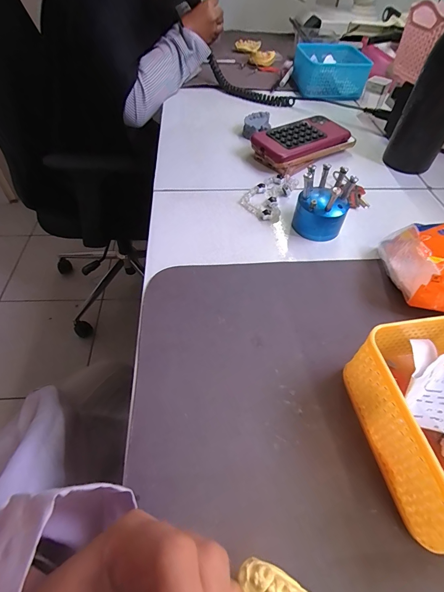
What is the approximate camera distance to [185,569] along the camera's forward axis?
0.363 ft

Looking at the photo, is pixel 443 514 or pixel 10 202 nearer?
pixel 443 514

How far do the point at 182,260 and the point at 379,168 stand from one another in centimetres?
36.2

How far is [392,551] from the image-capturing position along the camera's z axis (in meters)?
0.197

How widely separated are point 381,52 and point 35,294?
135.6 centimetres

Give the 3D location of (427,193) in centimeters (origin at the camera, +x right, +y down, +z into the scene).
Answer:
(29.6, -14.8, 45.5)

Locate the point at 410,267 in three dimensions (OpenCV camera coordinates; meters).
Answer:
(0.179, -0.027, 0.300)

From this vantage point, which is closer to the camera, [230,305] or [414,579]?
[414,579]

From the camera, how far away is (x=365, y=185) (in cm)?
45.3

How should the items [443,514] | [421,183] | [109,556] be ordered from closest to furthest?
1. [109,556]
2. [443,514]
3. [421,183]

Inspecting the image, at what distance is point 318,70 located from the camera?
0.625m

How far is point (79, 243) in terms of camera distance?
1280mm

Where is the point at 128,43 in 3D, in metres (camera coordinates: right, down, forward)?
(-0.158, -0.426, 0.533)

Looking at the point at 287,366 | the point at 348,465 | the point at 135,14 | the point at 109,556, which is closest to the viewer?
the point at 109,556

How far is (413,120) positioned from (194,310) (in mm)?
419

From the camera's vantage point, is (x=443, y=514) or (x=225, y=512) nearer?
(x=443, y=514)

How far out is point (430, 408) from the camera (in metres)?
0.228

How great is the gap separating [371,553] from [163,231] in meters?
0.342

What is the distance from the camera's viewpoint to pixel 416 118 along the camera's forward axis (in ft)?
1.448

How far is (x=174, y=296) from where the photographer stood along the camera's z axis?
1.033ft

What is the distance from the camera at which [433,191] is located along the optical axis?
45.8cm

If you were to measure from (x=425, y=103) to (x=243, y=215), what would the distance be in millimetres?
291

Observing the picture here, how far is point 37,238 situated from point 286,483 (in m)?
1.568
